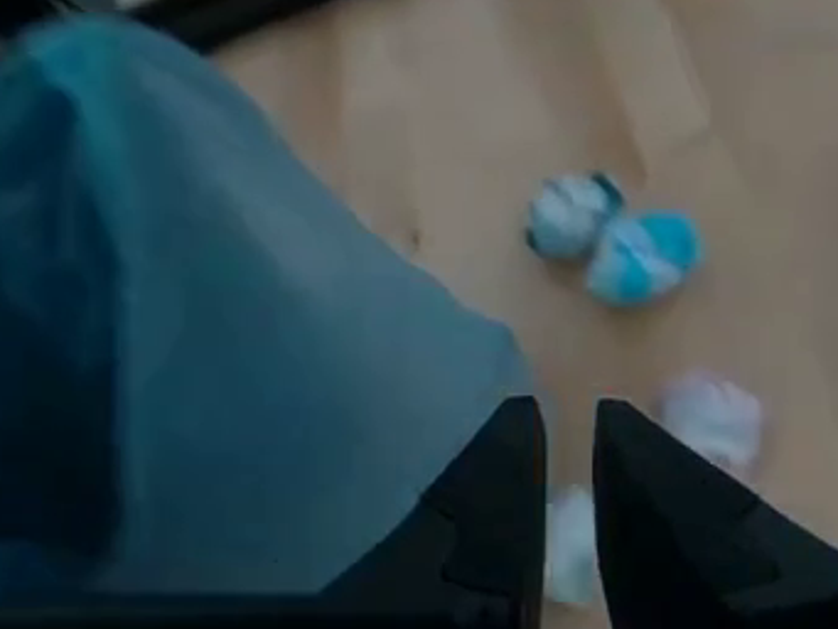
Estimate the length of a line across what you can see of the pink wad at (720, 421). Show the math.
True size ≈ 4.7 cm
Edges: (667, 391), (761, 445)
Size in pixels = sqrt((761 - 667)^2 + (445 - 391)^2) = 108 px
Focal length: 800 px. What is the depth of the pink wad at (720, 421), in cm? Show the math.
Distance from the camera = focal length * true size / size in pixels = 800 * 4.7 / 108 = 34.8 cm
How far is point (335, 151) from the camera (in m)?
0.55
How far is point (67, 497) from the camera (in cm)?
34.3
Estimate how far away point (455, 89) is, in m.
0.54
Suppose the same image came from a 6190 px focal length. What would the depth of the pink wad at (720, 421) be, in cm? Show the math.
Distance from the camera = focal length * true size / size in pixels = 6190 * 4.7 / 108 = 269.4 cm
